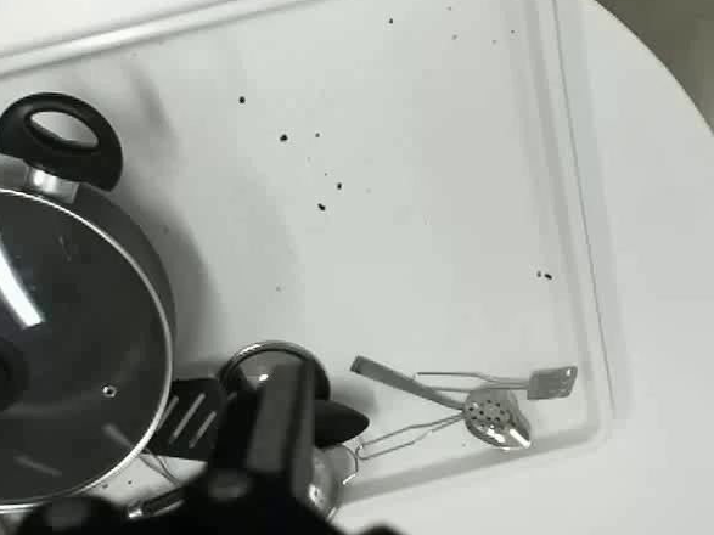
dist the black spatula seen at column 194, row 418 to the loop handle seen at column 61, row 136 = 25 cm
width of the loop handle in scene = 5 cm
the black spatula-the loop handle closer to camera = The loop handle
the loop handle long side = 8 cm
